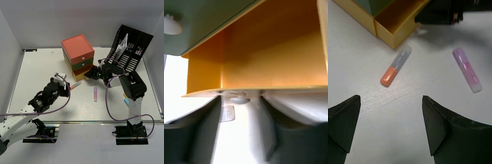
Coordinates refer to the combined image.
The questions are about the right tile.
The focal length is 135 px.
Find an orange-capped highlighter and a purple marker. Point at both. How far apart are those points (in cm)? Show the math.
Orange-capped highlighter: at (395, 66), depth ≈ 32.2 cm
Purple marker: at (467, 70), depth ≈ 32.5 cm
Gap across the image ≈ 17.5 cm
Depth gap = 32.5 − 32.2 = 0.3 cm
Straight-line distance = √(gap across the image² + depth gap²) = √(17.5² + 0.3²) = 17.5 cm
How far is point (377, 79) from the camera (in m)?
0.33
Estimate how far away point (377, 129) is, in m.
0.30
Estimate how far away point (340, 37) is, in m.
0.36
